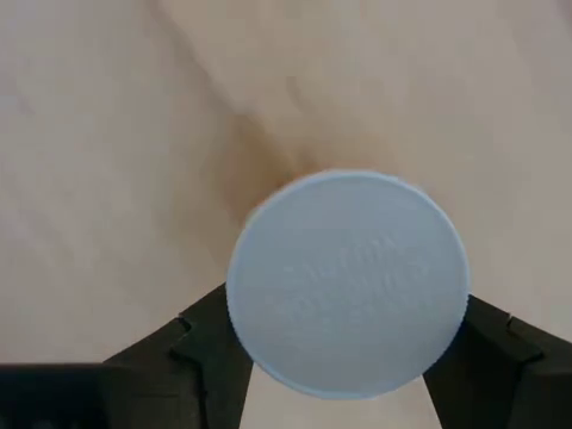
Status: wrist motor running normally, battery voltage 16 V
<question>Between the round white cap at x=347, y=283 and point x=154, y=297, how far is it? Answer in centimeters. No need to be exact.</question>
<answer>9 centimetres</answer>
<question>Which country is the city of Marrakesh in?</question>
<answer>Marrakesh is in Morocco.</answer>
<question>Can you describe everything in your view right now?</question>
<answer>A round, pale lid with faint raised lettering is seen from above, between two dark gripper fingers. Behind it is a blurry beige surface with a soft brownish shadow or tinted patch near the lid.</answer>
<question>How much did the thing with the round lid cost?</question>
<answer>I can't tell its price from the picture.</answer>
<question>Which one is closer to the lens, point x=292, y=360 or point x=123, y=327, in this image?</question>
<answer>point x=292, y=360</answer>
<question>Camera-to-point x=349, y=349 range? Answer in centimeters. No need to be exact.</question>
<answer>7 centimetres</answer>
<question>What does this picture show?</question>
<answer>It shows a round whitish cap with raised lettering between the dark fingers of a gripper, over a blurry beige surface.</answer>
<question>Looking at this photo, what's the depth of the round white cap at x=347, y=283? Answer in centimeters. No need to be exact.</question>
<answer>7 centimetres</answer>
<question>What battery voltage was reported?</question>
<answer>16 V</answer>
